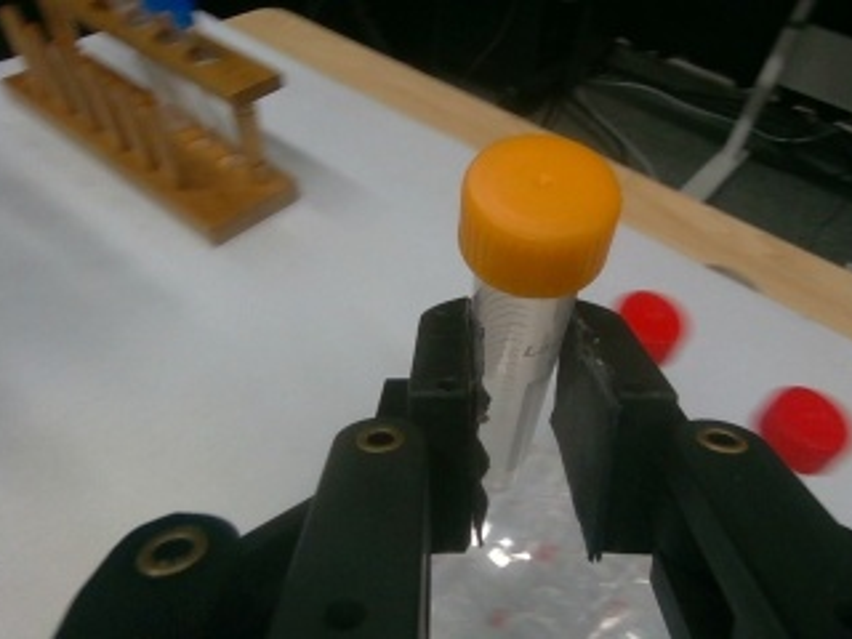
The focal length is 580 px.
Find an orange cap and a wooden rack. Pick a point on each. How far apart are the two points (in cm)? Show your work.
Orange cap: at (541, 193), depth: about 6.1 cm
Wooden rack: at (209, 174), depth: about 36.4 cm
Offset in the image plane: about 18.4 cm
Depth offset = 36.4 - 6.1 = 30.3 cm
Total distance = sqrt(offset in the image plane^2 + depth offset^2) = sqrt(18.4^2 + 30.3^2) = 35.4 cm
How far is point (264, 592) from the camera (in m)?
0.064
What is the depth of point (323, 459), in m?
0.261
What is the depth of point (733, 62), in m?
1.891
